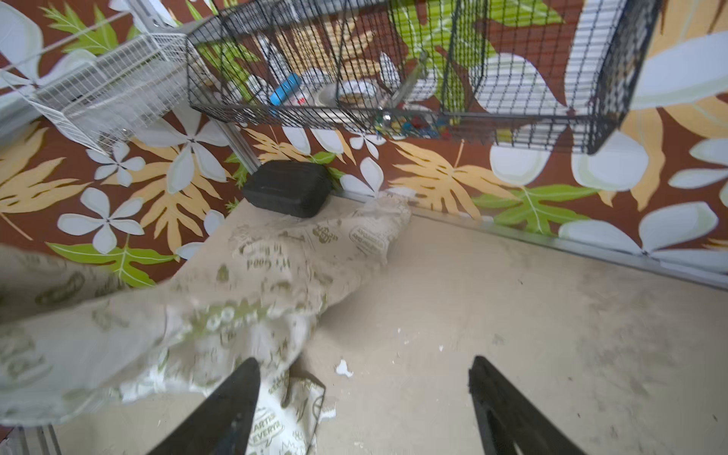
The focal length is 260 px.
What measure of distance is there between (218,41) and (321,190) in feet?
1.175

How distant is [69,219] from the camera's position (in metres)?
0.553

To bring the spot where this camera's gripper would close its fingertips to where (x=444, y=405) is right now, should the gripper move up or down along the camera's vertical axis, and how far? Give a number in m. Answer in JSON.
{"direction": "down", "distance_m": 0.183}

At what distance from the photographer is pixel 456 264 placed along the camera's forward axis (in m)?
0.478

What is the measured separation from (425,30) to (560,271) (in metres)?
0.402

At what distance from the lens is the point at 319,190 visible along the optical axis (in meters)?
0.659

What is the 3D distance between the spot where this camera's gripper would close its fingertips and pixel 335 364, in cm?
38.1

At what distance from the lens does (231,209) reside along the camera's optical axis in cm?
86.3

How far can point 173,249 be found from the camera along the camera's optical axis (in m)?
0.741

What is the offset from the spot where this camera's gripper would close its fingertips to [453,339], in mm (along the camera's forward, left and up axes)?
(309, -144, -115)

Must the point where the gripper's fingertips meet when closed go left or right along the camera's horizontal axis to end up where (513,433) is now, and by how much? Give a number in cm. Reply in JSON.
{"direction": "right", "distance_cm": 4.0}

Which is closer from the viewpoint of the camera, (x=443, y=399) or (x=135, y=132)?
(x=443, y=399)

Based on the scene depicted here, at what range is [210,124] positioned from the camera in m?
0.750

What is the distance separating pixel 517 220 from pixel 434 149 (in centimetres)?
20.8

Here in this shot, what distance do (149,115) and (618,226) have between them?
851 millimetres

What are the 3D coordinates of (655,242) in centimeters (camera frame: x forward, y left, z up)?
(38.9, -44.8, -2.3)

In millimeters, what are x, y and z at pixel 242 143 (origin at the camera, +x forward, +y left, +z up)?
(813, 381, 248)

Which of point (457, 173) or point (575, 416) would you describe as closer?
point (575, 416)

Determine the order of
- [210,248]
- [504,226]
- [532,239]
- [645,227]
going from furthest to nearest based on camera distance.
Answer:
[210,248], [504,226], [532,239], [645,227]

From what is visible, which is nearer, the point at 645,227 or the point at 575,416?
the point at 575,416

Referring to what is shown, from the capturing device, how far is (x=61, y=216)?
542 mm

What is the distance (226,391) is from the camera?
0.076m

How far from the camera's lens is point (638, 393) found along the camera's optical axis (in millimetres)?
312

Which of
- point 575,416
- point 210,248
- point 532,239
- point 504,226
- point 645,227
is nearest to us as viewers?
point 575,416

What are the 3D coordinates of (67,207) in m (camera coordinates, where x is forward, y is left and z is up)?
(0.545, 0.632, 0.039)

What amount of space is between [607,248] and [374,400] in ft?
1.500

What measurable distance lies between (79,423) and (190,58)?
730mm
